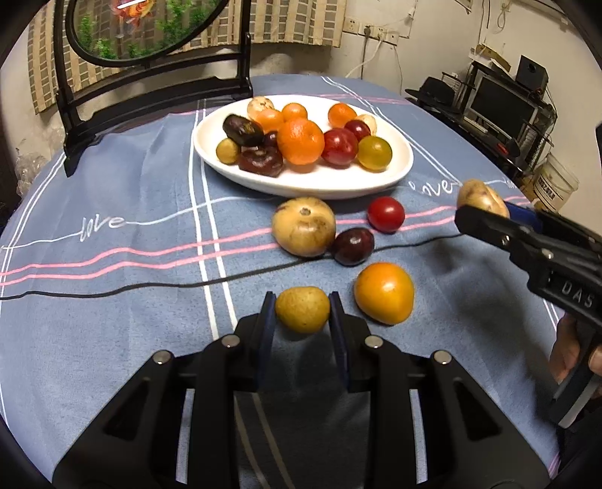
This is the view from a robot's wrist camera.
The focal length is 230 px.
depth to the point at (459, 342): 12.8 cm
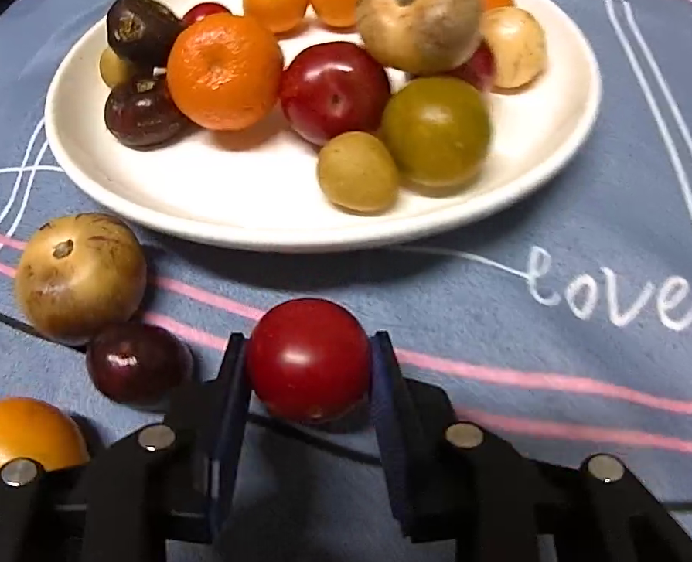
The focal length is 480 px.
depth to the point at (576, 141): 14.1 cm
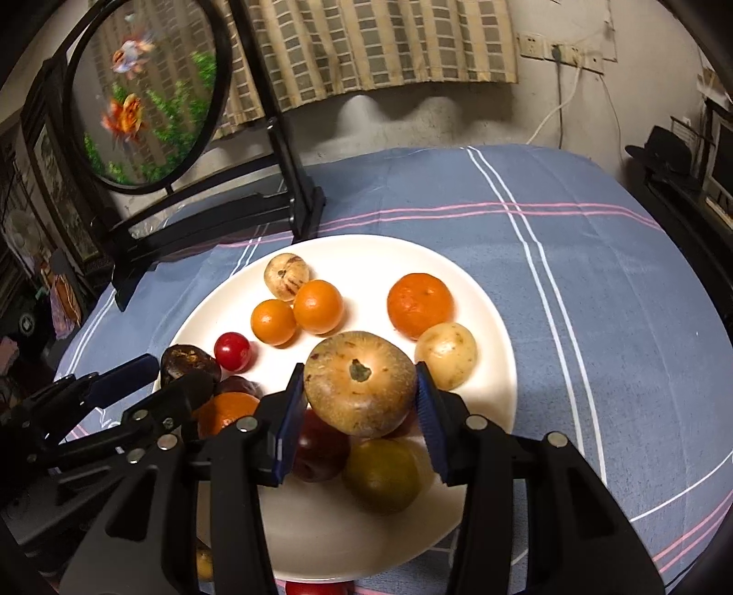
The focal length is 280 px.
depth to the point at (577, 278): 17.8 cm
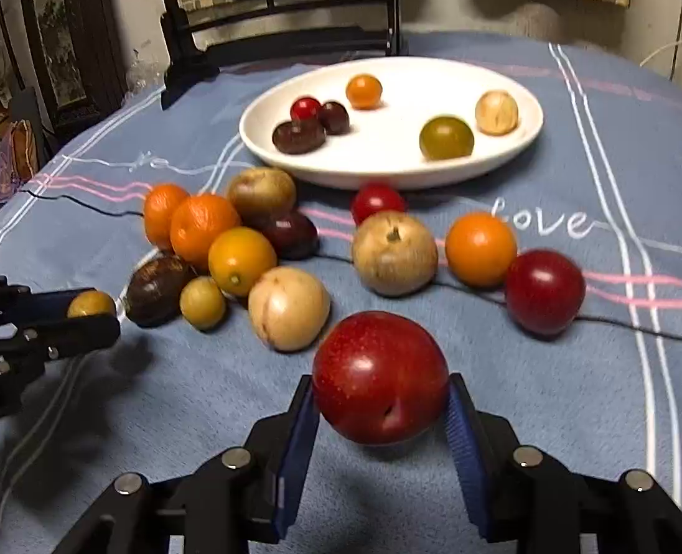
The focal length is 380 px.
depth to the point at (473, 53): 43.4 cm
